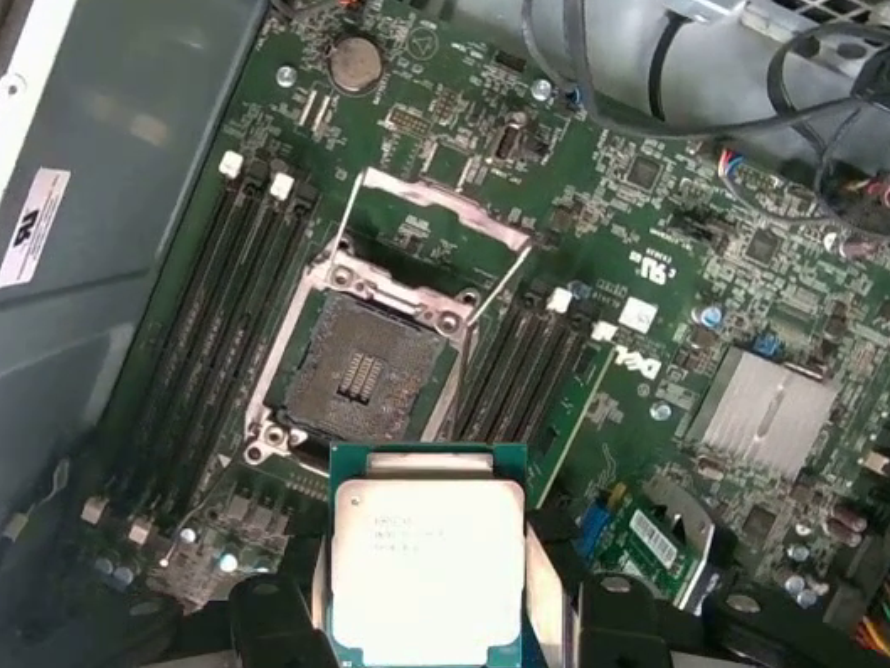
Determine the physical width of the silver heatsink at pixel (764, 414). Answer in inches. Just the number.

1.9

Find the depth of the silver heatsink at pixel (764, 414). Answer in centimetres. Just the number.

27.0

